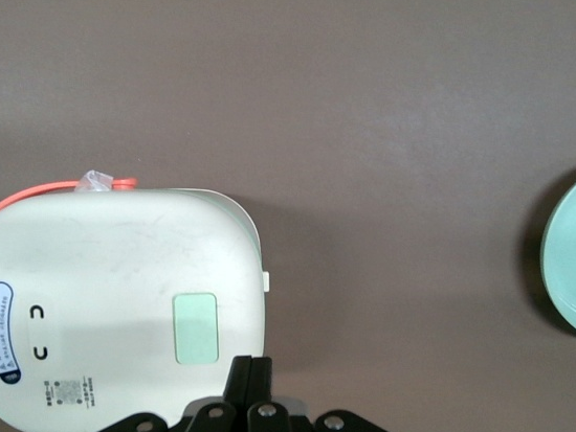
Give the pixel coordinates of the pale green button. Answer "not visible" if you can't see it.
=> (195, 328)
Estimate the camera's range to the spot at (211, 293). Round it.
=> 0.24 metres
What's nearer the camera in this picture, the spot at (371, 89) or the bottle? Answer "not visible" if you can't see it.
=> not visible
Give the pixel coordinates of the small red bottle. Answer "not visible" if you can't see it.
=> not visible
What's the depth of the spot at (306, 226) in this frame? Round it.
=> 0.42 metres
